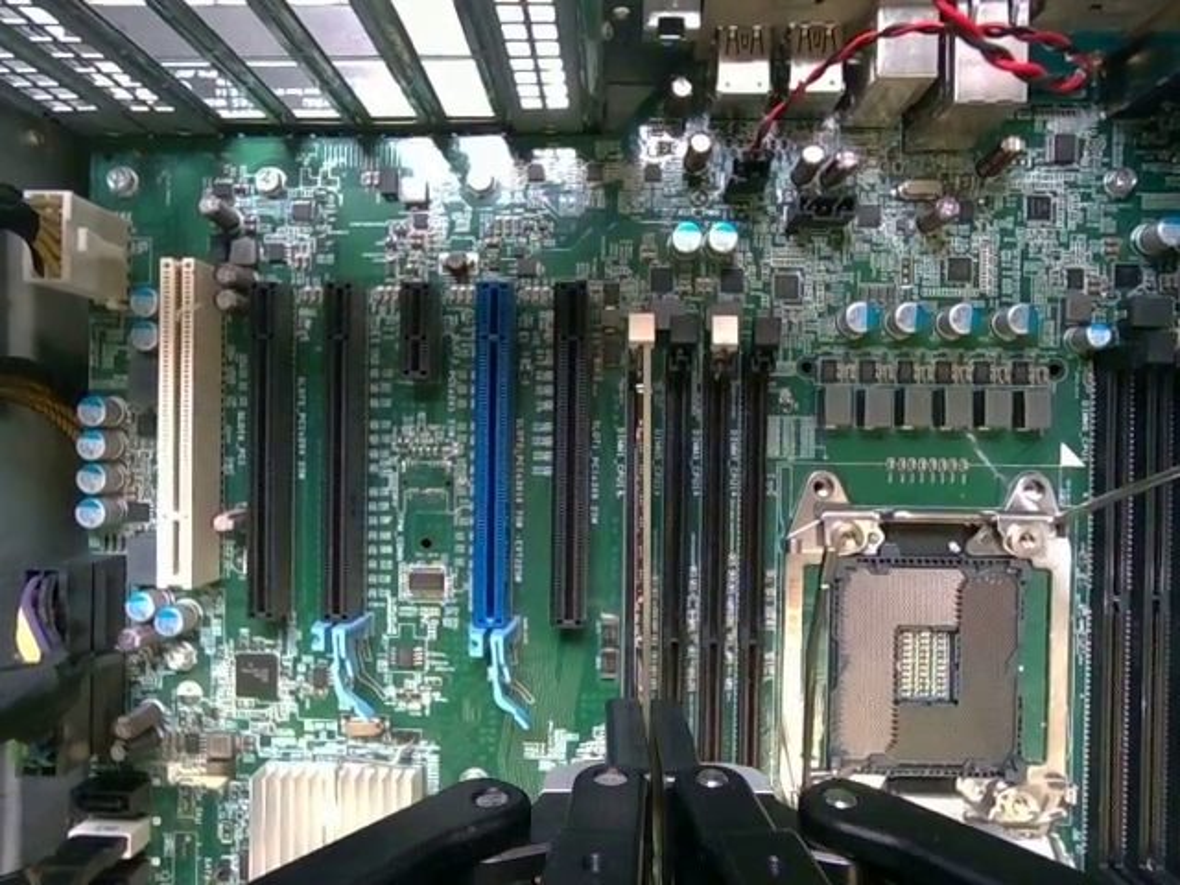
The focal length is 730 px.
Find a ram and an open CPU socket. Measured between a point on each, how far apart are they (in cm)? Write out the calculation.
Ram: at (640, 517), depth ≈ 19.3 cm
Open CPU socket: at (922, 664), depth ≈ 19.4 cm
Offset in the image plane ≈ 8.6 cm
Depth offset = 19.4 - 19.3 = 0.1 cm
Distance = sqrt(offset in the image plane^2 + depth offset^2) = sqrt(8.6^2 + 0.1^2) = 8.6 cm
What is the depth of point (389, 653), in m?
0.20
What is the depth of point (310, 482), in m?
0.20
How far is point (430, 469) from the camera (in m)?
0.20
